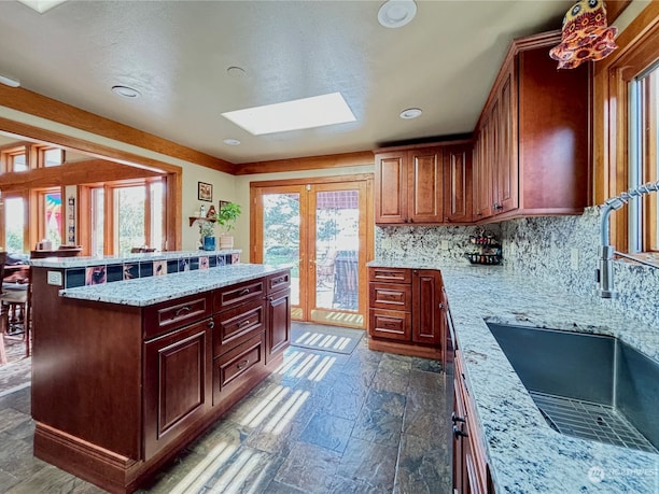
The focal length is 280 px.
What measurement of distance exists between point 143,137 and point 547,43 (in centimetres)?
361

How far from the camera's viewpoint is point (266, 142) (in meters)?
3.54

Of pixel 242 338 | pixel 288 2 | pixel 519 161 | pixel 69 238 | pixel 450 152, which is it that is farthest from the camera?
pixel 69 238

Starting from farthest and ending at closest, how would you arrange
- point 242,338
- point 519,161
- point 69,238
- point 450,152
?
point 69,238
point 450,152
point 242,338
point 519,161

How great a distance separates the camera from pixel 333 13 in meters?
1.47

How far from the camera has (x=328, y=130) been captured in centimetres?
313

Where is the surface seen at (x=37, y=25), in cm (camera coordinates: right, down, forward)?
(-161, -122, 155)

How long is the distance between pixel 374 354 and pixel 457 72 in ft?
8.87

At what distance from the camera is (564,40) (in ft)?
4.32

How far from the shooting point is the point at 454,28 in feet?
5.18

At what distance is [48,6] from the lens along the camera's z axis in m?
1.43

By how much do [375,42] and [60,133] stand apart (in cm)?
274

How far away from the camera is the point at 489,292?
70.1 inches

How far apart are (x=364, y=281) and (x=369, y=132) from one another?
1.94 metres

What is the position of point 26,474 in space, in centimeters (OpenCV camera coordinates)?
(-163, 122, 151)

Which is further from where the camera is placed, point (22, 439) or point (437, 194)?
point (437, 194)

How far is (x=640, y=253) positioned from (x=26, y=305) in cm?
499

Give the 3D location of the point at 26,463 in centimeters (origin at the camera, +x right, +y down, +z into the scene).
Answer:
(-170, 121, 158)

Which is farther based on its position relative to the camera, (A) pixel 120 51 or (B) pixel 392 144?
(B) pixel 392 144

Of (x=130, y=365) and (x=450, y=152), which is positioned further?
(x=450, y=152)

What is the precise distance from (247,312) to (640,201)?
2.35 metres

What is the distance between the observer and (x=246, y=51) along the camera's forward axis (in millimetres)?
1767

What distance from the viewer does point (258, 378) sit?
2.44 meters
